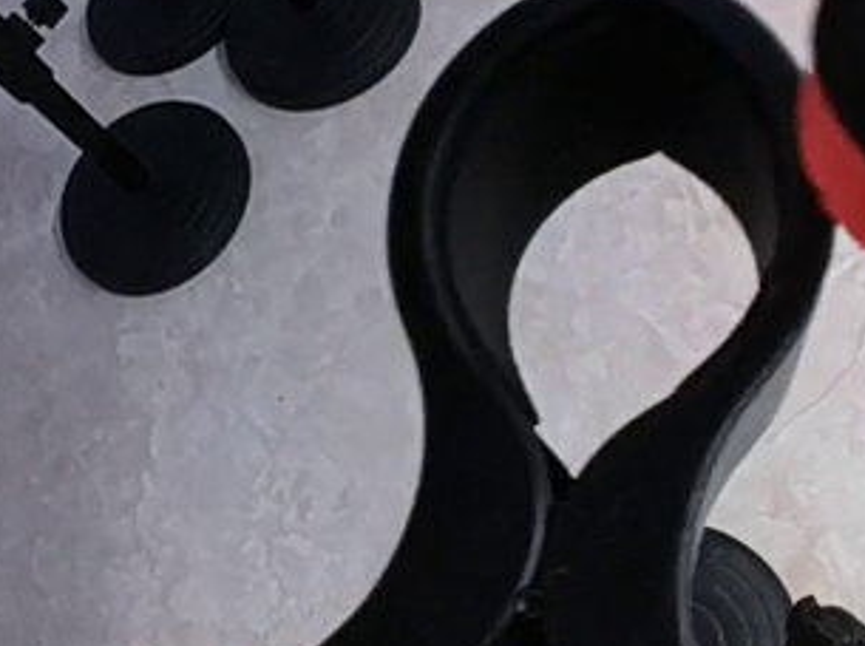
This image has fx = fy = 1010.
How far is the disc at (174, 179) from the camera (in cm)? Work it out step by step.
True span ≈ 11.3 cm
Opposite edges: (86, 276), (228, 122)
Apparent span = sqrt((228 - 86)^2 + (276 - 122)^2) = 209 px
Depth = focal length * true span / apparent span = 1010 * 11.3 / 209 = 54.6 cm
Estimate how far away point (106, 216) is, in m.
0.533
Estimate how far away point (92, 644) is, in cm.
43.1
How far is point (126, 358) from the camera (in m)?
0.500
